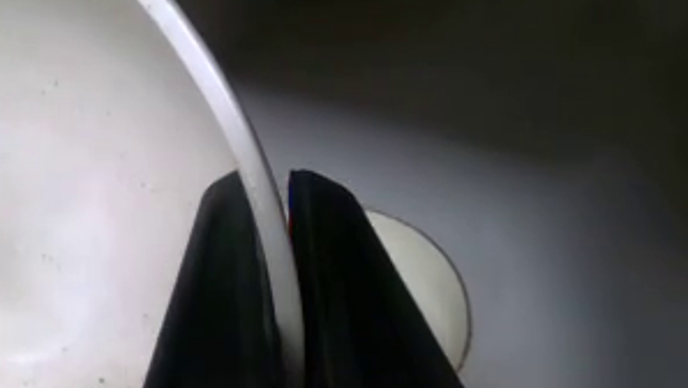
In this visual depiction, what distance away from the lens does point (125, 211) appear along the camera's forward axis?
0.148 metres

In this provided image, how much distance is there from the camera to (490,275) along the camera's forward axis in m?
0.377

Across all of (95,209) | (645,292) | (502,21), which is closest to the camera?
(95,209)

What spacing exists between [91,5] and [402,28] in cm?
40.7

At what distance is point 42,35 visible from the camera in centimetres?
13.7

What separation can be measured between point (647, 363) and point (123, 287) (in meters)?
0.259

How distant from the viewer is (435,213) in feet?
1.334

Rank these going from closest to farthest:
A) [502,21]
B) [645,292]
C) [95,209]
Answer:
[95,209], [645,292], [502,21]

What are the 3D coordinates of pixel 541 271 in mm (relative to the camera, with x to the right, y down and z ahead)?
(91, 37, 375)

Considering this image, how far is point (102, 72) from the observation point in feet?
0.451

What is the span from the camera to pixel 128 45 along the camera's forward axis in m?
0.129

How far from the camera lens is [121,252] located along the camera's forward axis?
0.494ft

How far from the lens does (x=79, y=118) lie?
0.146 meters

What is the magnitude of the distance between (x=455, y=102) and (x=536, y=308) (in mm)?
149

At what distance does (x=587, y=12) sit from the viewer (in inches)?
19.62

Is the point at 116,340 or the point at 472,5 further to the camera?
the point at 472,5

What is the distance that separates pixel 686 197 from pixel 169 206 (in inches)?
12.58

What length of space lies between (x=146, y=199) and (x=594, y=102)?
0.353m

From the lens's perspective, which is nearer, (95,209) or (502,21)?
(95,209)

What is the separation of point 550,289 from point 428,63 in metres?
0.181

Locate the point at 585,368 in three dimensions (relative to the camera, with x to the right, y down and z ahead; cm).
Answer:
(10.1, 7.5, 34.1)

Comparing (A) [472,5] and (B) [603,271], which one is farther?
(A) [472,5]

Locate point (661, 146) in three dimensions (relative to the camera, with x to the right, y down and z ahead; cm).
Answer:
(16.0, -2.4, 41.9)
